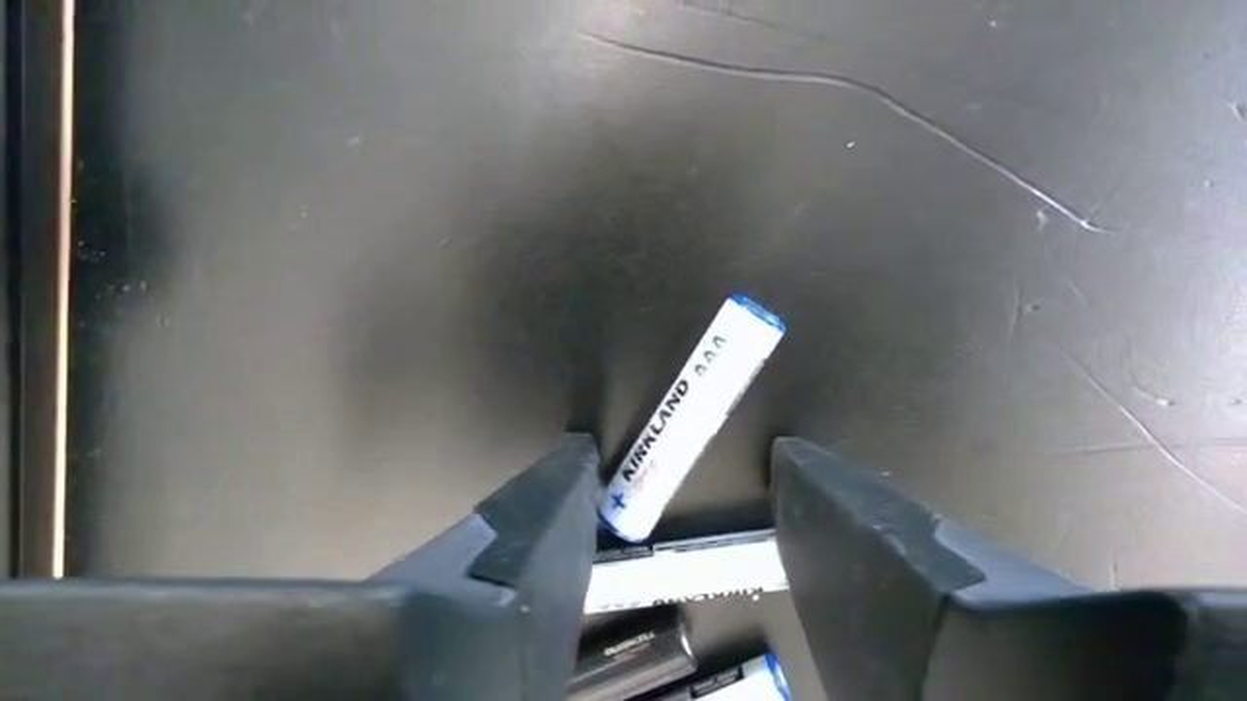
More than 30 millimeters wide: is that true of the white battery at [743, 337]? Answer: No.
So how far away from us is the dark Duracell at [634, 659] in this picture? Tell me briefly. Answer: Depth: 121 millimeters.
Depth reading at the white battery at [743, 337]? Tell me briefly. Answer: The camera is 108 millimeters from the white battery at [743, 337].
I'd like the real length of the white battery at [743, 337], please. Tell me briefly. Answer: Around 48 millimeters, longest side.
